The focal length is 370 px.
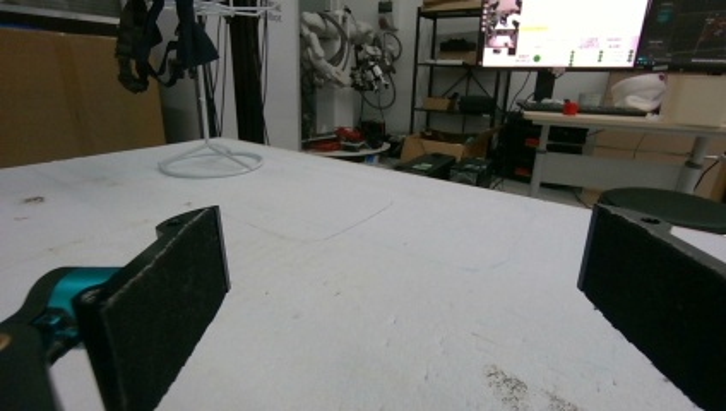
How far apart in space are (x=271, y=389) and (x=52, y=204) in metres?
0.348

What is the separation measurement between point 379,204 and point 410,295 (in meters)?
0.167

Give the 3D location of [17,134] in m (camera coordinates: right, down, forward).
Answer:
(-1.306, -0.266, 1.400)

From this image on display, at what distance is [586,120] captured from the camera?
4.021 feet

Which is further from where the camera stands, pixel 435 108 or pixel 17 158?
pixel 435 108

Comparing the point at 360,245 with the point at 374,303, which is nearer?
the point at 374,303

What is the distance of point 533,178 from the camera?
172.6 centimetres

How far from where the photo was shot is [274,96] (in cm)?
242.7

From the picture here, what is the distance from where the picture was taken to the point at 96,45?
1533 millimetres

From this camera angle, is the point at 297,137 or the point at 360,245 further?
the point at 297,137

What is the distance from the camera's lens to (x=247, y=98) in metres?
1.348

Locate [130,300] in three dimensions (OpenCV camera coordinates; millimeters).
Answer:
(-36, 15, 57)

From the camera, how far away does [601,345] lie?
194 mm

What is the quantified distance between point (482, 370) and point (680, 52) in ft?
5.812

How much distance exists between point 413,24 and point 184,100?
199.9 centimetres

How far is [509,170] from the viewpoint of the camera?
2.752 metres

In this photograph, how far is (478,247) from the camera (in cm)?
30.0
